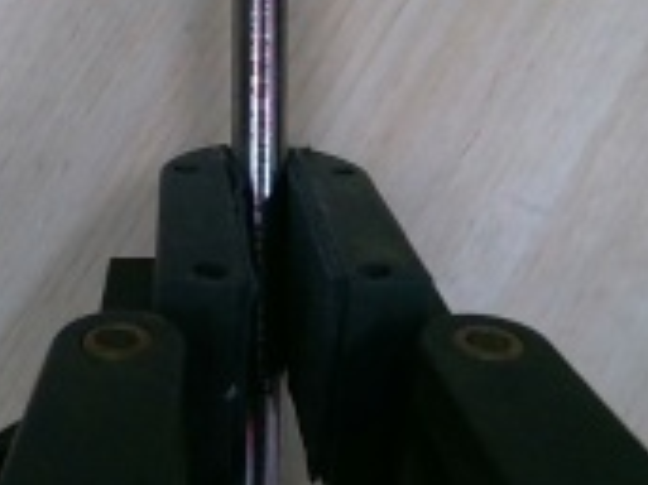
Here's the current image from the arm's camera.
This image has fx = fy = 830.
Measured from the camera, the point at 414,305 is 7.7 cm away.
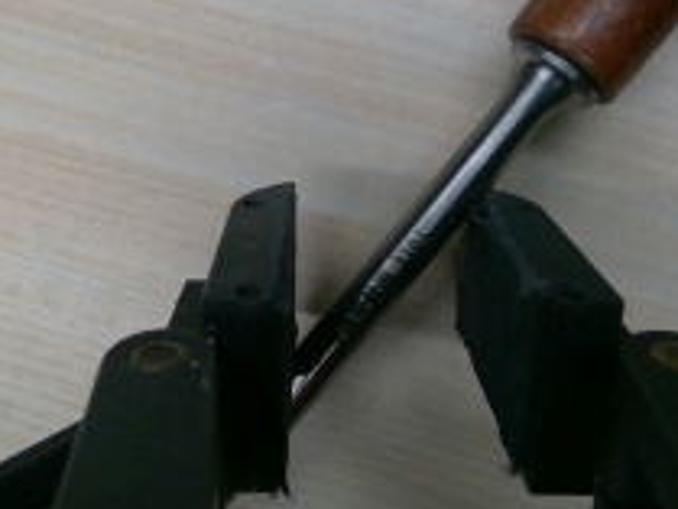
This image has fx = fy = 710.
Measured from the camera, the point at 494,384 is 8.4 cm away.
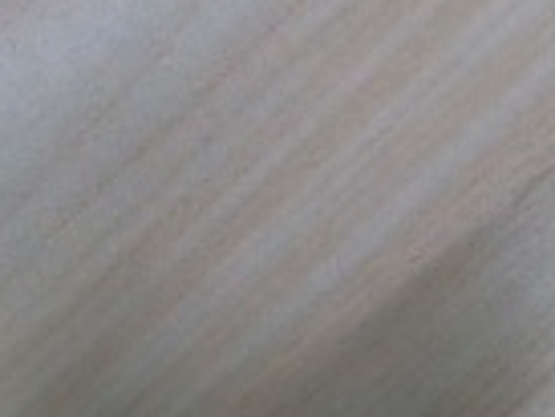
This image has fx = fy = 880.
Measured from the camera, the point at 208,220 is 12.9 cm away.
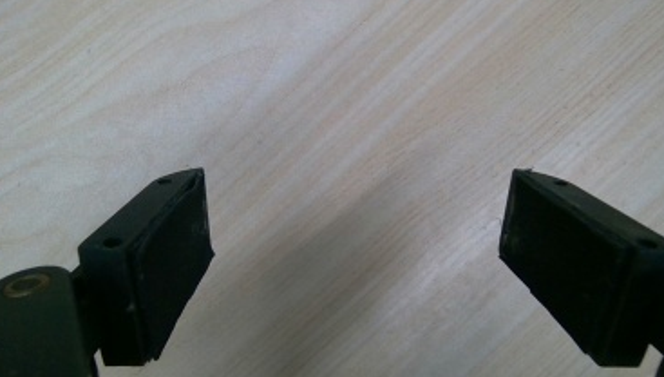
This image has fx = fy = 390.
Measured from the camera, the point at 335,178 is 14.2 cm away.
